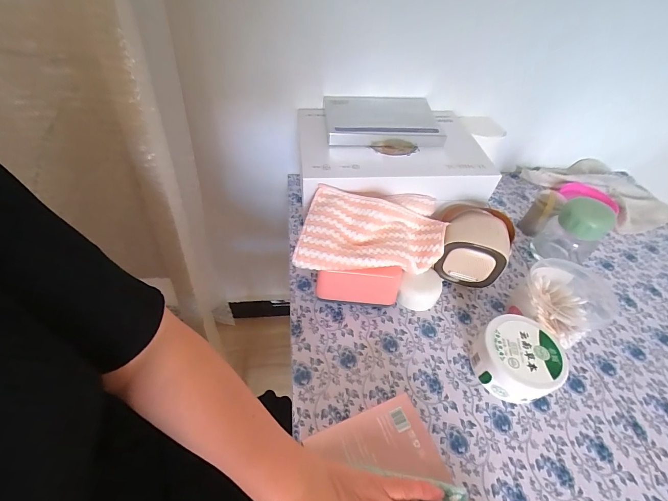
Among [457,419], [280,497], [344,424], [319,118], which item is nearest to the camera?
[280,497]

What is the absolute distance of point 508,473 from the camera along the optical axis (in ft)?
1.106

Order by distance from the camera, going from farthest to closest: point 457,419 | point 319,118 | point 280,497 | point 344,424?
point 319,118 → point 457,419 → point 344,424 → point 280,497

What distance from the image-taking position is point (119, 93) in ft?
1.043

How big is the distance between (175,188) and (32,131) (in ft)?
0.465

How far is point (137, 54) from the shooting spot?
1.017 ft

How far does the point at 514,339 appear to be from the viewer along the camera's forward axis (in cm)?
38.2

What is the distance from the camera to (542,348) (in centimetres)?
37.6

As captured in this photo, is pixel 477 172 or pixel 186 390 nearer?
pixel 186 390

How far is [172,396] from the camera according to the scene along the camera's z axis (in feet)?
0.839

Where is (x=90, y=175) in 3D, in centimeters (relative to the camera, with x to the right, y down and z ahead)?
(-27.5, -8.4, 35.7)

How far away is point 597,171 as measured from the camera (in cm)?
70.7

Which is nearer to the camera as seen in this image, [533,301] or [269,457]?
[269,457]

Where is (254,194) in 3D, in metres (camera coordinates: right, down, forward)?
(-0.181, -0.127, 0.719)

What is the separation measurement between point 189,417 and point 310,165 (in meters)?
0.335

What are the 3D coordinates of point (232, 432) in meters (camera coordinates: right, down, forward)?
(-0.082, 0.147, 0.255)

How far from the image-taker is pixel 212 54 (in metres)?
0.446

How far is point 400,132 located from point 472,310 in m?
0.292

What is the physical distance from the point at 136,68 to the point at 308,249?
10.04 inches

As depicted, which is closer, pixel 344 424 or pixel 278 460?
pixel 278 460

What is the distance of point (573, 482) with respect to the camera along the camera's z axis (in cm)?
33.6

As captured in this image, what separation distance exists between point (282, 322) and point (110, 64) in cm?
87.9

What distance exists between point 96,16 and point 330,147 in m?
0.295
